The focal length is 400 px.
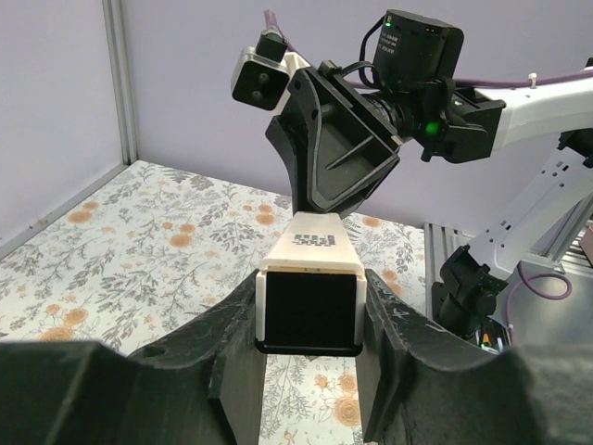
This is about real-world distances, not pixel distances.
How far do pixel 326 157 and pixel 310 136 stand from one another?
2.0cm

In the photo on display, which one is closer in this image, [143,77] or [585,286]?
[585,286]

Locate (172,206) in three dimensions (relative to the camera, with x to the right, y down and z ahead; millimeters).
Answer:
(-258, -34, 855)

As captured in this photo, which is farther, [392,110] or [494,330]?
[494,330]

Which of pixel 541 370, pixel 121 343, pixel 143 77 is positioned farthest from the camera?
pixel 143 77

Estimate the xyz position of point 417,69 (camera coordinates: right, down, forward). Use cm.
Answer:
(10.0, -12.7, 32.4)

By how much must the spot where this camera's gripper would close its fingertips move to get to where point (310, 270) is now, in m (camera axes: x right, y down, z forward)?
(-0.004, -0.008, -0.044)

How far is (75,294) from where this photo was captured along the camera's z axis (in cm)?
63.3

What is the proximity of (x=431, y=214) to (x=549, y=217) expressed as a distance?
1.315 feet

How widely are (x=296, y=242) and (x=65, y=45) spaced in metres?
0.807

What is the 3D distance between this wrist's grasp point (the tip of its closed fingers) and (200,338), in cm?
7.2

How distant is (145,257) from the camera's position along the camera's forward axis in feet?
2.357

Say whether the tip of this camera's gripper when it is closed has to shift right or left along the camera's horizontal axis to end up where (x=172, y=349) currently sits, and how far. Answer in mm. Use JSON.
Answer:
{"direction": "left", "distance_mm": 30}

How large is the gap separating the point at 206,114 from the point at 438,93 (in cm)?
67.8

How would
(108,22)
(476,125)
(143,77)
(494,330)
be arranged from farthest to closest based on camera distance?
(143,77) > (108,22) > (494,330) > (476,125)

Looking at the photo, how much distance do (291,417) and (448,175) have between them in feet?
1.965

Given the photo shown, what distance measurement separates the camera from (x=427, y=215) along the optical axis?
91.6 centimetres

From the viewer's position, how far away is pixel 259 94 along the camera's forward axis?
0.346 meters

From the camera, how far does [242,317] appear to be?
0.313 ft

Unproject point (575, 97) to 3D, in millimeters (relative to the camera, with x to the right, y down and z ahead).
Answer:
(295, -131, 399)

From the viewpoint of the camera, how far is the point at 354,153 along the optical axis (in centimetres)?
27.9

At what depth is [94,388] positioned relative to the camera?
36mm

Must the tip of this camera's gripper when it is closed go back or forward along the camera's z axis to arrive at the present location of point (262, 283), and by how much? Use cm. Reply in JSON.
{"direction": "back", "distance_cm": 4.3}

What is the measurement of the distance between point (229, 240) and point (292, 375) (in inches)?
12.42

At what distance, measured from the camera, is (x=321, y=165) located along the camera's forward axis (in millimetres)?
262

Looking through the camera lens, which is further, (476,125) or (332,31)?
(332,31)

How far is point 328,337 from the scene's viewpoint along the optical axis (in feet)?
0.350
